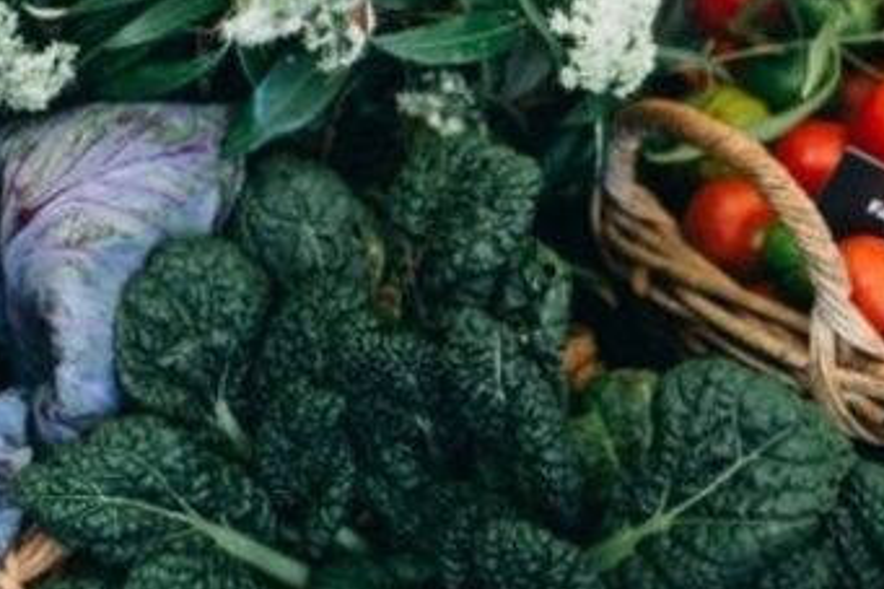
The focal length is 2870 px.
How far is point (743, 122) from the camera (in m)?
2.213
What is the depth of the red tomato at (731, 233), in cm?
212.7
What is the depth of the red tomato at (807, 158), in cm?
216.4
